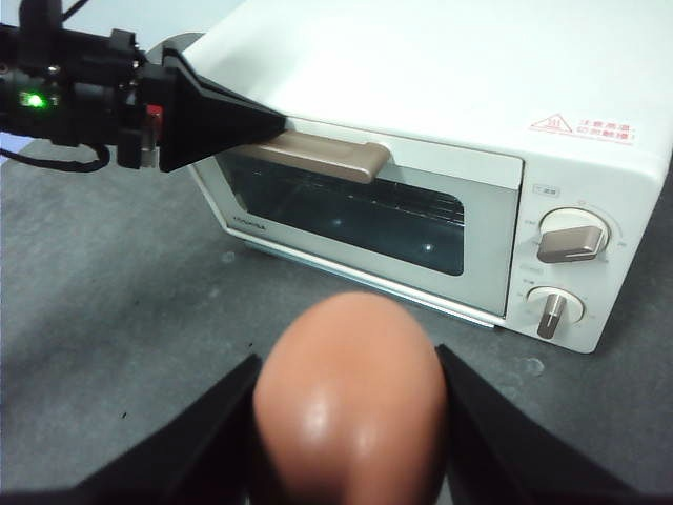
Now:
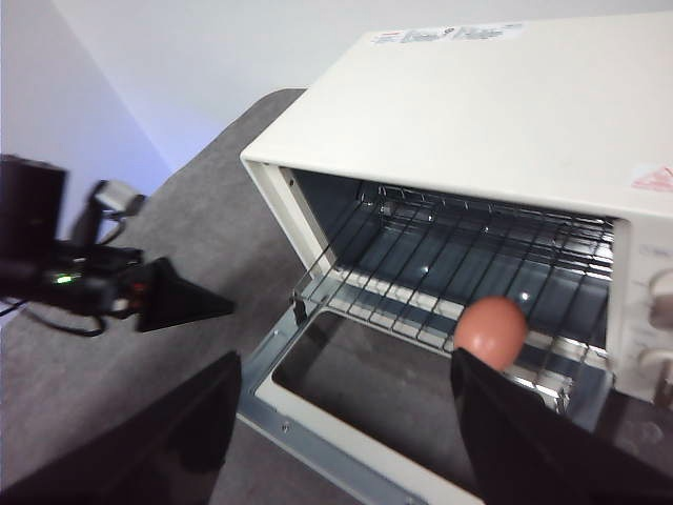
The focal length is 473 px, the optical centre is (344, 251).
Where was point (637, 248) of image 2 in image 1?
[531, 188]
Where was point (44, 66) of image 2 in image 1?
out of view
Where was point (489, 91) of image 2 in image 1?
[404, 38]
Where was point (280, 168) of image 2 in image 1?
hidden
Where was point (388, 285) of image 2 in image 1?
[300, 235]
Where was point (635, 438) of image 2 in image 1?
[520, 371]
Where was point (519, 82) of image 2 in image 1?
[433, 32]
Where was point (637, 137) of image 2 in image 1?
[536, 87]
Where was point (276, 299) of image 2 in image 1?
[181, 251]
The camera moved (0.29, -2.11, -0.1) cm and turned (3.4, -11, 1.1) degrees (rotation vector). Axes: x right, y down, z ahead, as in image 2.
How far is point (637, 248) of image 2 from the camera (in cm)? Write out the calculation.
Same point in image 1: (531, 188)
Lens distortion: small
Without the rotation = (531, 188) rotated by (-3.4, 11, -1.1) degrees = (643, 207)
Shift in y = 207 − 248 = -41 px
Pixels from centre = 207 − 251 = -44 px
Depth = (focal length × move down − pixels from centre × move ahead) / shift = (473 × (-2.11) − (-44) × (-0.1)) / (-41) = (-998.03 − 4.4) / (-41) = -1002.43 / (-41) = 24.4 cm
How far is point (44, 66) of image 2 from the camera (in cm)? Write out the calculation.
Same point in image 1: out of view, so can't triangulate
Depth ≈ 122.6 cm
